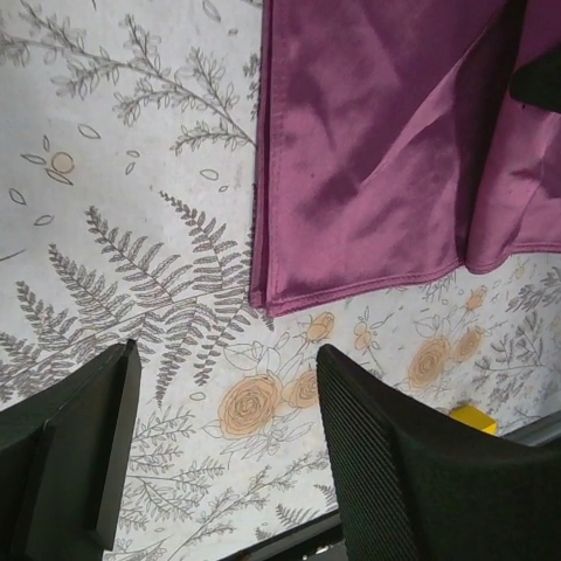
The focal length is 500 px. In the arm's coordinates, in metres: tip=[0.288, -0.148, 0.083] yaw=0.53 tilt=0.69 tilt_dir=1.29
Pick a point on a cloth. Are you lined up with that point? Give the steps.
Cloth: pixel (427, 178)
Spot straight below the gripper: (135, 270)
Error right in the image: about 0.164 m
Error up in the image: about 0.021 m
Image right, in the arm's axes = (cos(yaw), sin(yaw)) = (cos(0.53), sin(0.53)) = (0.863, 0.506)
Image up, in the arm's axes = (-sin(yaw), cos(yaw)) = (-0.506, 0.863)
Move = error right * image right + error up * image up = 0.164 * (0.863, 0.506) + 0.021 * (-0.506, 0.863) = (0.131, 0.101) m
Goal = tip + move = (0.288, -0.148) + (0.131, 0.101) = (0.419, -0.047) m
Distance to move = sqrt(0.131^2 + 0.101^2) = 0.165 m
Lined up (within 0.02 m)? 0.165 >= 0.02, so no
